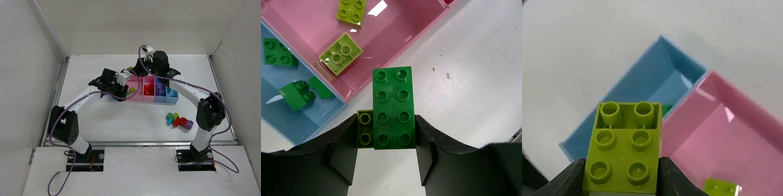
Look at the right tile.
Question: Is the blue container located at (x=641, y=81) less than 12 cm from where the fingers end?
A: Yes B: No
Answer: B

Question: Estimate the camera's range to the yellow-green lego located at (x=621, y=154).
A: 2.6 cm B: 13.5 cm C: 4.5 cm D: 7.8 cm
Answer: B

